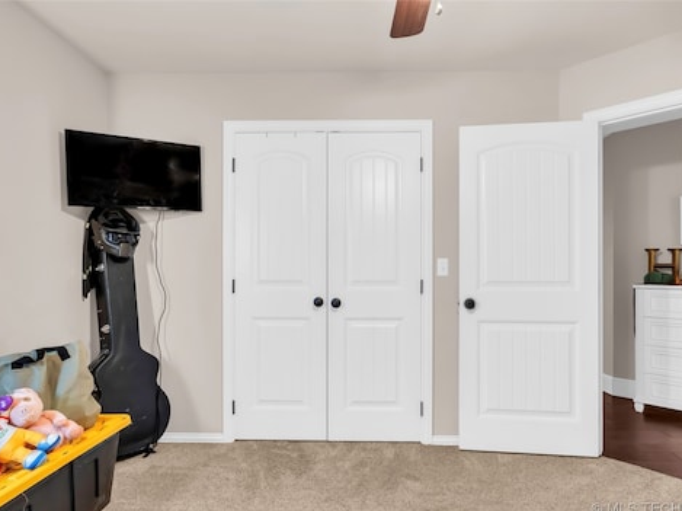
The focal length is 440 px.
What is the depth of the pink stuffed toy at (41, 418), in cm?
176.5
